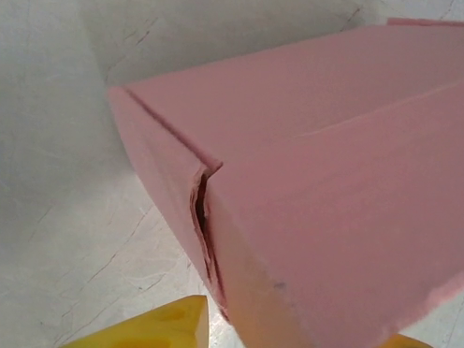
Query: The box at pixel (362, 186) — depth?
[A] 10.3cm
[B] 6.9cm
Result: [B]
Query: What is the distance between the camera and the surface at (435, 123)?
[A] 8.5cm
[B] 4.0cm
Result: [A]
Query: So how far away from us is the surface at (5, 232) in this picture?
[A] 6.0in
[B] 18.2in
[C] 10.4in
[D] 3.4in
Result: [A]
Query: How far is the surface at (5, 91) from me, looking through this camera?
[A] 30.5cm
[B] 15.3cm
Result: [B]
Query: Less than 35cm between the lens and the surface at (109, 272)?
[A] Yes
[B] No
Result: [A]
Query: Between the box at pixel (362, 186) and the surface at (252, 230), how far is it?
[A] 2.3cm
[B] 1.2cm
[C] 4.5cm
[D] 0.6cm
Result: [A]
